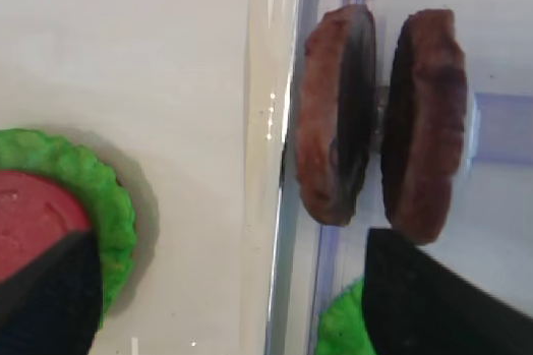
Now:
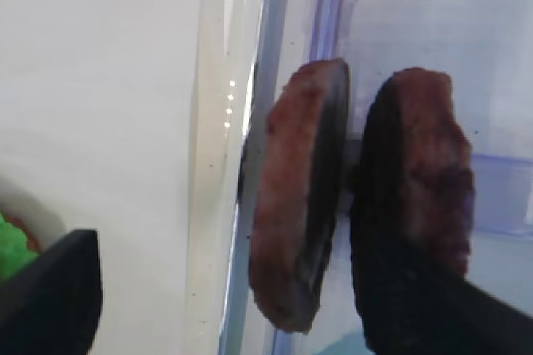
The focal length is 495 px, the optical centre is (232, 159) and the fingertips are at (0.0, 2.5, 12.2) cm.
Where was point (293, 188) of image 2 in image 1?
[325, 91]
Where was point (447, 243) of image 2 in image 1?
[446, 124]
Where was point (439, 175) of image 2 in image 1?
[438, 72]
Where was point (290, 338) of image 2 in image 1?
[333, 262]
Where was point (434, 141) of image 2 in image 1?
[435, 51]
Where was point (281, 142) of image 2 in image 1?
[316, 59]
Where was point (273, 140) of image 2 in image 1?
[309, 59]
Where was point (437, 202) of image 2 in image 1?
[437, 93]
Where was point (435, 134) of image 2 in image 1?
[436, 47]
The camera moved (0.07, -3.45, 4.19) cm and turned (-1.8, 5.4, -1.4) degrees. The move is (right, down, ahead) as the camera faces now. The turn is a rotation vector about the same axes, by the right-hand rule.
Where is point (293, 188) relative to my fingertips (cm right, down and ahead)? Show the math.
Match in image 1: (325, 91)
Lens distortion: small
Without the rotation = (325, 91) rotated by (1.8, -5.4, 1.4) degrees = (280, 78)
Parallax in y = 78 - 188 = -110 px
Pixels from centre = 78 - 159 = -81 px
Depth = (focal length * move down - pixels from centre * move ahead) / parallax = (495 * (-3.45) - (-81) * 4.19) / (-110) = (-1707.75 - (-339.39)) / (-110) = -1368.36 / (-110) = 12.4 cm
Right of the camera = (x - centre x) * depth / focal length = (293 - 232) * 12.4 / 495 = 1.5 cm
Down from the camera = (y - centre y) * depth / focal length = (188 - 159) * 12.4 / 495 = 0.7 cm
From the fingertips = (right, down, depth) - fingertips = (1.5, 0.7, 12.4) - (0.0, 2.5, 12.2) = (1.5, -1.8, 0.2) cm
Is that point where the fingertips would close? maybe
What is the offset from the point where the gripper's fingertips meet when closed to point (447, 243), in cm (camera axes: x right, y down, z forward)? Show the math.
Match in image 1: (446, 124)
Lens distortion: small
Without the rotation = (446, 124) rotated by (1.8, -5.4, 1.4) degrees = (394, 114)
Parallax in y = 114 - 243 = -129 px
Pixels from centre = 114 - 159 = -45 px
Depth = (focal length * move down - pixels from centre * move ahead) / parallax = (495 * (-3.45) - (-45) * 4.19) / (-129) = (-1707.75 - (-188.55)) / (-129) = -1519.2 / (-129) = 11.8 cm
Right of the camera = (x - centre x) * depth / focal length = (447 - 232) * 11.8 / 495 = 5.1 cm
Down from the camera = (y - centre y) * depth / focal length = (243 - 159) * 11.8 / 495 = 2.0 cm
From the fingertips = (right, down, depth) - fingertips = (5.1, 2.0, 11.8) - (0.0, 2.5, 12.2) = (5.1, -0.5, -0.4) cm
Is that point where the fingertips would close? no
